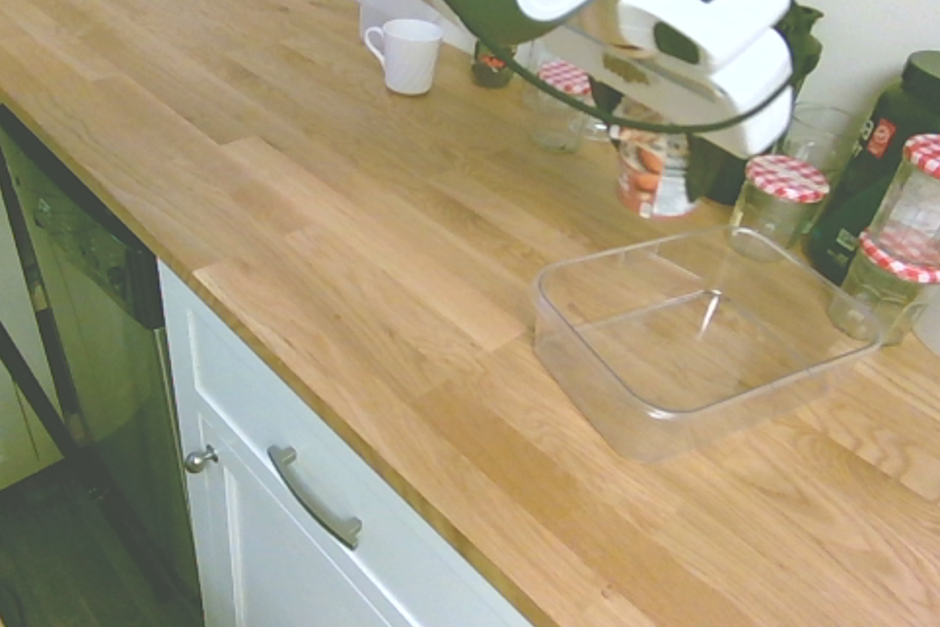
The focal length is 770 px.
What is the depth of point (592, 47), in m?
0.551
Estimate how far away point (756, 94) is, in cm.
44.9
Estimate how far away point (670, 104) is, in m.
0.519
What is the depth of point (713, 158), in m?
0.556
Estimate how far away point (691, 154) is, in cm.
55.5
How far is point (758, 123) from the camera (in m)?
0.464
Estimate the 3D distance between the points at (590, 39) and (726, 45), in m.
0.136
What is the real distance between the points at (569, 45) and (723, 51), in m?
0.166
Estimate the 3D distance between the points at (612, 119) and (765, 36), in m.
0.177
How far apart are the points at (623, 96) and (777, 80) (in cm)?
15.5
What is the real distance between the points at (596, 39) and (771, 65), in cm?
13.0
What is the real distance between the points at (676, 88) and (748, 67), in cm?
6.4
